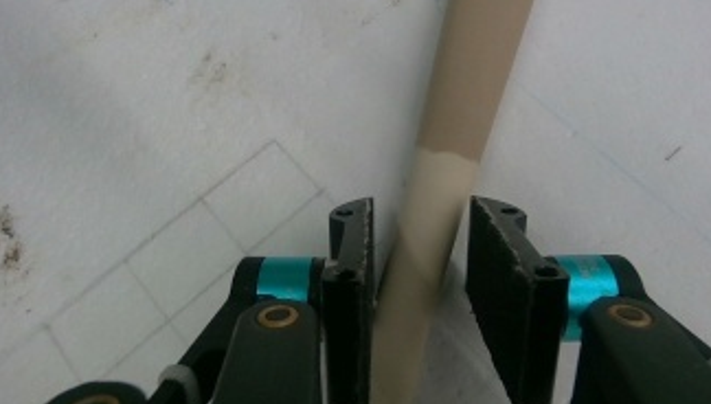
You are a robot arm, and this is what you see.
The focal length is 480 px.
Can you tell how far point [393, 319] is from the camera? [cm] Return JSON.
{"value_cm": 9.6}

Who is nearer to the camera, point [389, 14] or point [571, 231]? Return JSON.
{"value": "point [571, 231]"}

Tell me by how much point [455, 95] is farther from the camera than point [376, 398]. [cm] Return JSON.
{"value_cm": 2.9}

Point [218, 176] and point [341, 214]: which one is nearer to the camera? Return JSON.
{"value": "point [341, 214]"}

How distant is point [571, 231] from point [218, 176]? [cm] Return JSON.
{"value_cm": 9.0}

